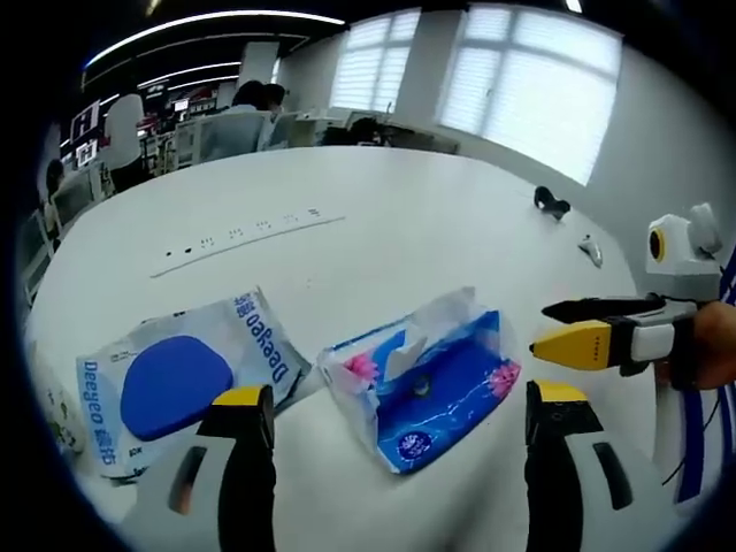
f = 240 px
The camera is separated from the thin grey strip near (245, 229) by 28.7cm.
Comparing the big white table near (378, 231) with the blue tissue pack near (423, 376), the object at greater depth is the big white table.
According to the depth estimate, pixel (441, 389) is 15.8cm from the camera.
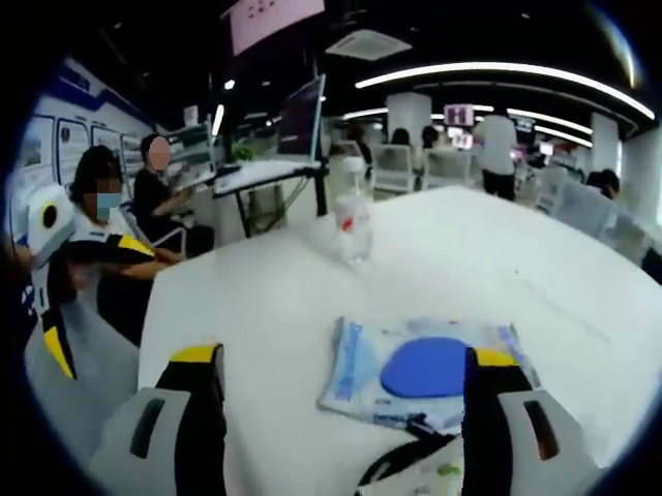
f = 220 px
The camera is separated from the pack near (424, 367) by 18.4cm.
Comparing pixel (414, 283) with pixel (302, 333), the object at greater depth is pixel (414, 283).
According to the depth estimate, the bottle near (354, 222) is 33.5cm from the camera.
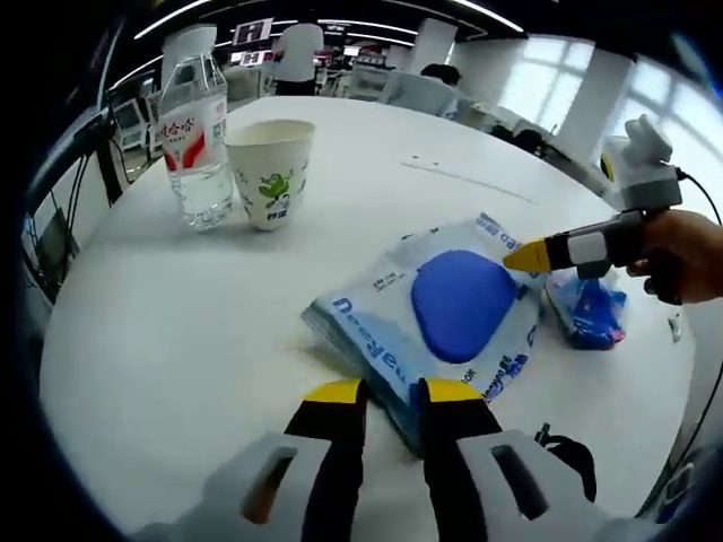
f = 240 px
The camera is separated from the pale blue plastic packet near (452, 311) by 15.9cm.
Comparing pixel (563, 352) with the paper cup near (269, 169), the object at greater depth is pixel (563, 352).
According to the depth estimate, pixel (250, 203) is 15.9cm from the camera.
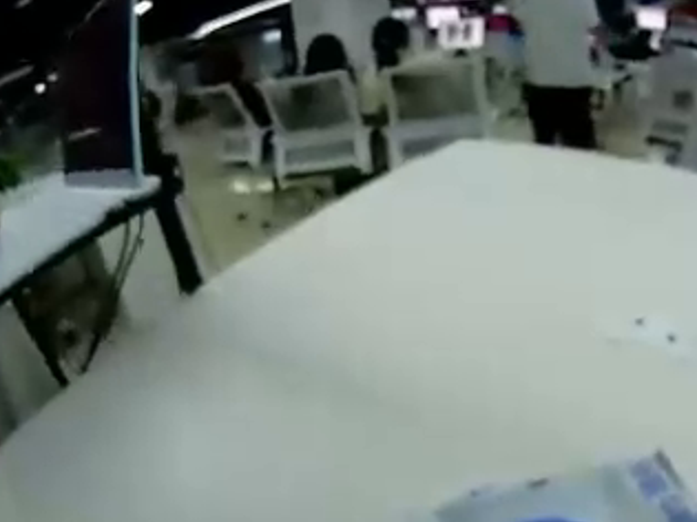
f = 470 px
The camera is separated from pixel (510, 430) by 28.6cm.
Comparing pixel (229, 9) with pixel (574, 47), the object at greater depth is pixel (229, 9).
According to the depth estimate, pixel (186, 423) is 35.3cm from the camera.
